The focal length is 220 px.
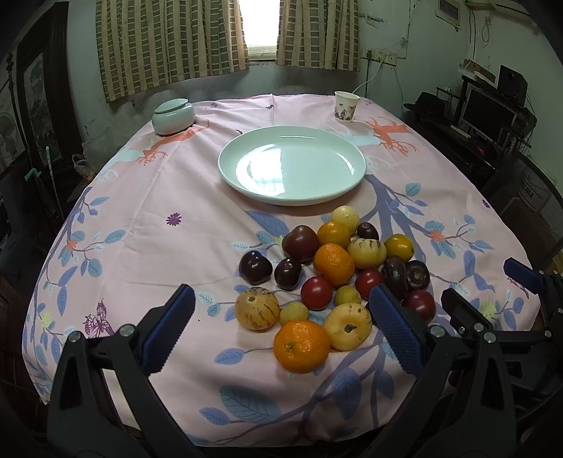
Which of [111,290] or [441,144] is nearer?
[111,290]

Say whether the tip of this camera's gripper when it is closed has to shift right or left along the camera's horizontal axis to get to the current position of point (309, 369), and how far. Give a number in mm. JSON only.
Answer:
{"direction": "right", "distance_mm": 23}

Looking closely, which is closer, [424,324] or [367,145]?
[424,324]

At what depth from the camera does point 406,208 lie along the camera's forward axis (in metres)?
0.31

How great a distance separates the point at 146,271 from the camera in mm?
233

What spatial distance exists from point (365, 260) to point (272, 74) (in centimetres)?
122.0

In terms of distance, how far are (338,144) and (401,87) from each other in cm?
122.0

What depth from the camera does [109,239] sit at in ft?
0.87

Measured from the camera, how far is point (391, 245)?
22.4cm

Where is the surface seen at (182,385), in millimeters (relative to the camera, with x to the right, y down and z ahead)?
(-88, 144, 136)

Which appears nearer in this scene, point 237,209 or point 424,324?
point 424,324

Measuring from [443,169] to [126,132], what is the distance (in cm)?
164.1

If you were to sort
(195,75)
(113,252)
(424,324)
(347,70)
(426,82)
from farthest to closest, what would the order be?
(426,82) > (347,70) > (195,75) > (113,252) > (424,324)

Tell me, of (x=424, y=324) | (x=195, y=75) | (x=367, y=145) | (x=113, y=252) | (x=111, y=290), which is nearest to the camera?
(x=424, y=324)

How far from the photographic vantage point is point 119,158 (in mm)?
438

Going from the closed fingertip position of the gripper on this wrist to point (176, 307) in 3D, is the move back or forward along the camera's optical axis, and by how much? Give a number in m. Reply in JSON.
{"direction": "back", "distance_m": 0.044}

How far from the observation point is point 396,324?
0.08 m

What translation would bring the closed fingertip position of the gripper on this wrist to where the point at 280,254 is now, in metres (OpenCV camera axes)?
(-0.001, 0.001, 0.120)

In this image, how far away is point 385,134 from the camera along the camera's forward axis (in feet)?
1.60

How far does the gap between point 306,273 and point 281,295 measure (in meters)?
0.04

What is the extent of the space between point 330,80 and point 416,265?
125.1cm

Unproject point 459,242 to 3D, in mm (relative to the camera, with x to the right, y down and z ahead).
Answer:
(277, 29, 250)

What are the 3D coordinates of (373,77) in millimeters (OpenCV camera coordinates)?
(576, -913, 1038)

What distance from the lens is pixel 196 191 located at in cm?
34.0

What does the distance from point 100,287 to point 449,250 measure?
1.599 feet

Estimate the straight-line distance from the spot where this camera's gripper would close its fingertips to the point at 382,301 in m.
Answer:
0.06

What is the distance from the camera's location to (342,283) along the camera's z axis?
20.7 centimetres
